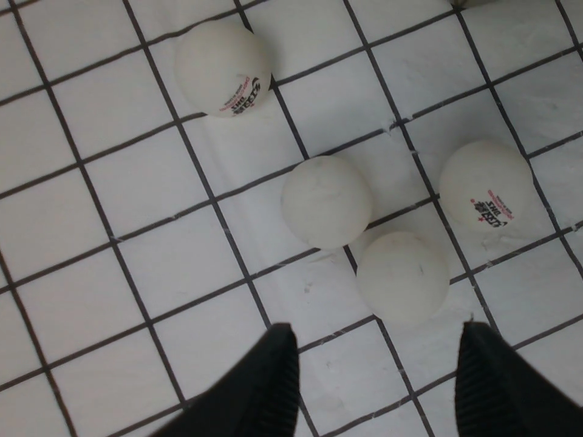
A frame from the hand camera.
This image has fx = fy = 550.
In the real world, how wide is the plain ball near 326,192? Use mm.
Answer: 37 mm.
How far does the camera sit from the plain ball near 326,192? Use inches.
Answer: 8.7 in.
